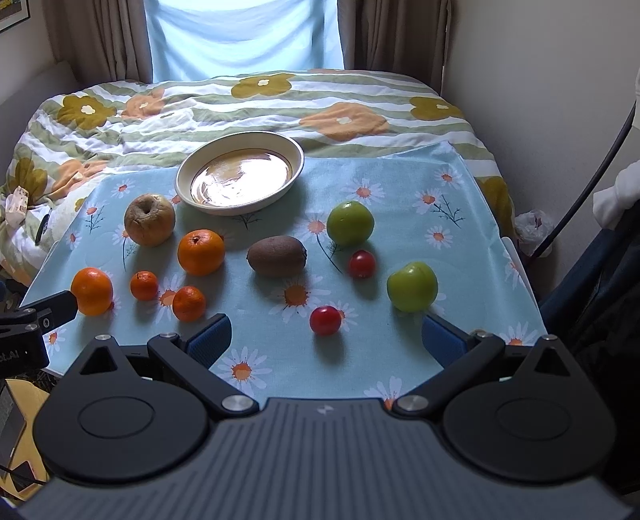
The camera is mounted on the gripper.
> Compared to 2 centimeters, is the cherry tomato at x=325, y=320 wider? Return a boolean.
true
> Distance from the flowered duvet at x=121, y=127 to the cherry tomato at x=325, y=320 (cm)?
125 centimeters
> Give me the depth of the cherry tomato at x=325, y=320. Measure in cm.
28 centimeters
